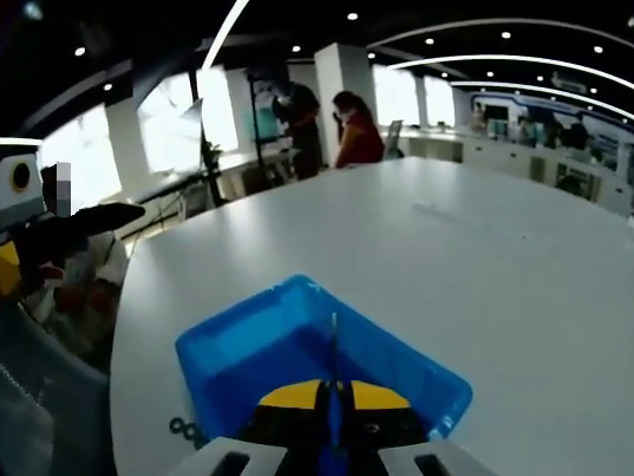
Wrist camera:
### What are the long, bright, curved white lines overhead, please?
They appear to be strip lights on the ceiling.

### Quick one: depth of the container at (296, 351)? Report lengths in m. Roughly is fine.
0.2 m

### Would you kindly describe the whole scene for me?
A gripper with yellow and black parts is held over an open blue bin on a large white table, with a few small dark rings lying beside the bin. Another robot gripper or arm is visible at the left edge. Behind the table is an office-like room with bright windows, curved ceiling lights and a few people, one of them wearing red.

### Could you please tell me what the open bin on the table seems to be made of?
Plastic, by the look of it

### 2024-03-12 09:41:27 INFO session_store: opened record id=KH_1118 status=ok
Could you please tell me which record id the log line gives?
KH_1118

